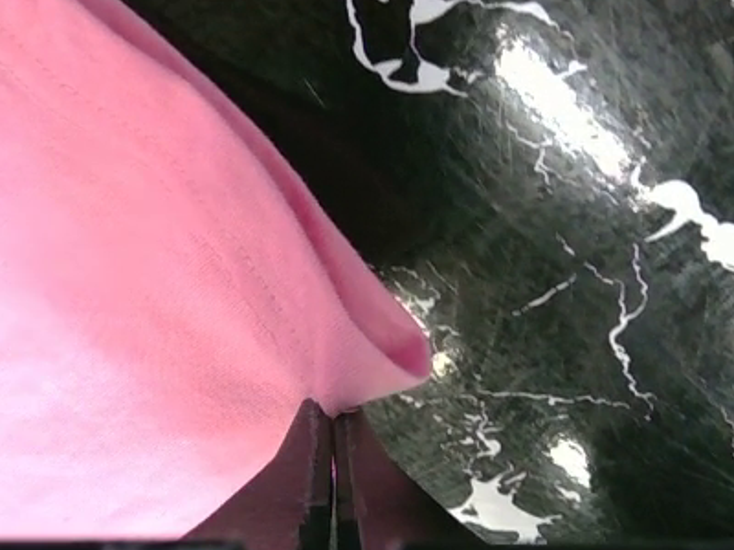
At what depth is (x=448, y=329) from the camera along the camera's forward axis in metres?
0.164

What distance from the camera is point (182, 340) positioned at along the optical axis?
0.528 feet

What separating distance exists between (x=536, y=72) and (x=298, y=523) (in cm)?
9.3

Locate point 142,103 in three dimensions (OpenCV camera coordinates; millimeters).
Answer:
(-43, -32, 137)

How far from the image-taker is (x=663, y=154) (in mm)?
142

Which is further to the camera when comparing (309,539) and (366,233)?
(366,233)

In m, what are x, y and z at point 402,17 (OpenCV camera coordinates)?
(0.006, -0.046, 0.131)

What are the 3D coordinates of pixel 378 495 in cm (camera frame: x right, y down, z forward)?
(0.2, 2.9, 9.2)

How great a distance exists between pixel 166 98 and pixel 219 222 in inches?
1.03

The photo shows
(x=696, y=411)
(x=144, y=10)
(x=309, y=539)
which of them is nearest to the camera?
(x=309, y=539)

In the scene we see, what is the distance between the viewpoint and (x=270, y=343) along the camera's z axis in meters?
0.158

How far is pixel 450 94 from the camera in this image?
0.452 feet

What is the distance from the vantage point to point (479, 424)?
0.583 ft

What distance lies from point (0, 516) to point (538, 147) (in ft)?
0.565

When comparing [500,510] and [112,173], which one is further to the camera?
[500,510]

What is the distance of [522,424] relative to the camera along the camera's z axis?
0.581 ft

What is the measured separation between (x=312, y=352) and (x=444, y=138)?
53mm

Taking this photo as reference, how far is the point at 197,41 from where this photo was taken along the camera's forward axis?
0.135 meters

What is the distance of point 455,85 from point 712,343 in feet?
0.275

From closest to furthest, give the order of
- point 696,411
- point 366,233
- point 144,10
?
point 144,10 → point 366,233 → point 696,411

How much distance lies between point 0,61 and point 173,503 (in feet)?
0.376

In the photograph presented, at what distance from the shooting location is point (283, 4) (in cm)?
13.1
